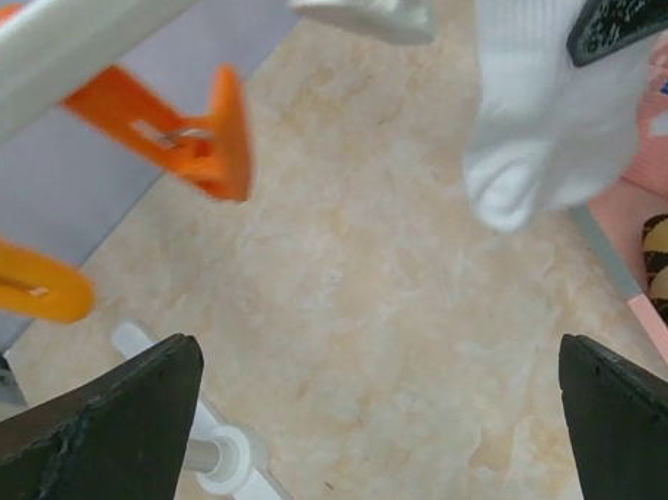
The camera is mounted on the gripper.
Relative to the gripper in the camera image, which side does the clipped sock at x=553, y=146 occupy, right or left? -> right
If each half of the frame held a separate inventory, which half's inventory, right or left, would be missing the clipped sock at x=553, y=146? -> left
